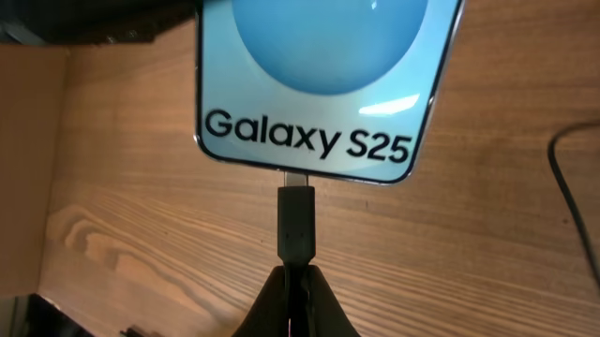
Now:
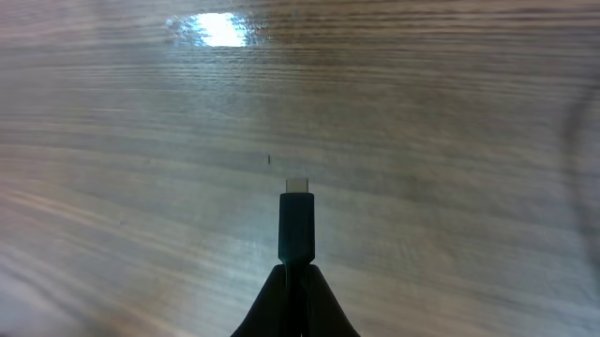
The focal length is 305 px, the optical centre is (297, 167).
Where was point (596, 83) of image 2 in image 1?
[536, 173]
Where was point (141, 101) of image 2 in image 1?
hidden
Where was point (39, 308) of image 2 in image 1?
[179, 304]
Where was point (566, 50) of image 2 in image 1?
[520, 157]
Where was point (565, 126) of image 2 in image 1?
[525, 192]
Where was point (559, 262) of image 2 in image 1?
[532, 265]
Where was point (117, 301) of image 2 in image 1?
[245, 297]
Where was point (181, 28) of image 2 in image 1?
hidden
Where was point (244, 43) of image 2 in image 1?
hidden
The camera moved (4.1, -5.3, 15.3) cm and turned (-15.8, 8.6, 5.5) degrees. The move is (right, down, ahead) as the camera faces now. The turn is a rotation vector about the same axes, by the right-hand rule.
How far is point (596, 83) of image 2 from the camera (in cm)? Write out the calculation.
Match in image 1: (536, 173)
Lens distortion: small
Without the rotation = (536, 173) rotated by (15.8, -8.6, -5.5) degrees = (473, 71)
Shift in x = 473 − 596 = -123 px
Pixels from centre = 473 − 297 = 176 px
Depth = (focal length × move right − pixels from centre × move ahead) ÷ shift = (305 × 4.1 − 176 × 15.3) ÷ (-123) = (1250.5 − 2692.8) ÷ (-123) = -1442.3 ÷ (-123) = 11.7 cm
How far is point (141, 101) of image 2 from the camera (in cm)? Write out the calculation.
Match in image 1: hidden, so can't triangulate
Depth ≈ 21.2 cm
